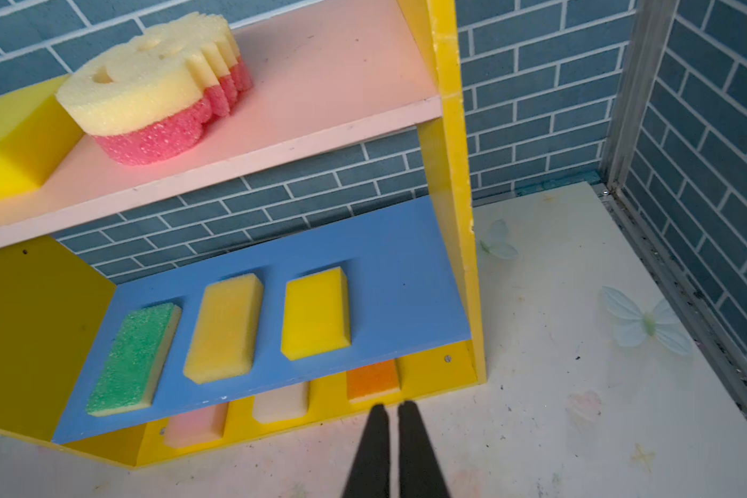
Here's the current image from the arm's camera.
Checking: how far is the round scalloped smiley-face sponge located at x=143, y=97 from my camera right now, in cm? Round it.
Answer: Roughly 18 cm.
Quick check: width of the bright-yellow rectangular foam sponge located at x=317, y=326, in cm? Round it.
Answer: I'd say 7 cm.
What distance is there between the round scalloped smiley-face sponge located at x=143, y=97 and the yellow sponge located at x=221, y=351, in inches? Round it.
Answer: 12 in
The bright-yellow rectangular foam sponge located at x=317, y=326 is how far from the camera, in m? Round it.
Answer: That's 0.39 m.
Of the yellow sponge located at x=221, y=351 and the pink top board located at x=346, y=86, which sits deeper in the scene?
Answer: That would be the yellow sponge.
